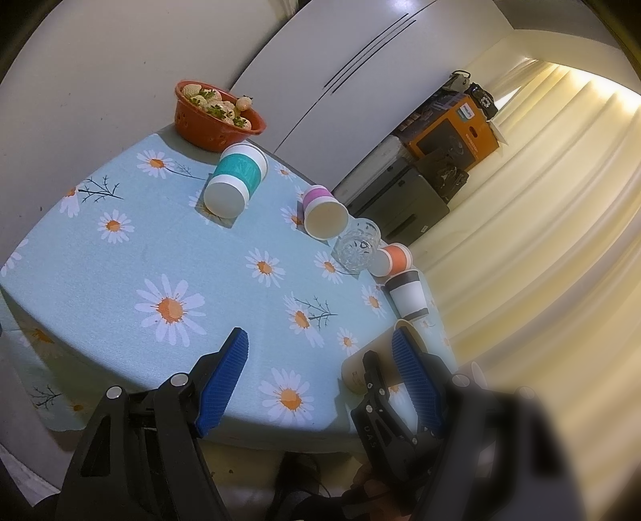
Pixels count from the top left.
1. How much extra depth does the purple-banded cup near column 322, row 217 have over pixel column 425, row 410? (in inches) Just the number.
12.9
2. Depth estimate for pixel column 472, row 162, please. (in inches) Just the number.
50.9
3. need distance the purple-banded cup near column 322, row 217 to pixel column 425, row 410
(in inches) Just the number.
14.0
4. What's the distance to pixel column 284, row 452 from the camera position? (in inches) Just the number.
20.8
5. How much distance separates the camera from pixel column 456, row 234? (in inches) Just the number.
48.7
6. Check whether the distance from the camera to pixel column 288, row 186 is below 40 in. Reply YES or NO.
YES
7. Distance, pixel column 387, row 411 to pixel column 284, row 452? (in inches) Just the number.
20.7
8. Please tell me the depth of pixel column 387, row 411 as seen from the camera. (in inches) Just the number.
7.5
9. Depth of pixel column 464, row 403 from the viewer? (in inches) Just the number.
2.3
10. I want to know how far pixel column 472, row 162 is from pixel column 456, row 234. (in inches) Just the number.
21.9
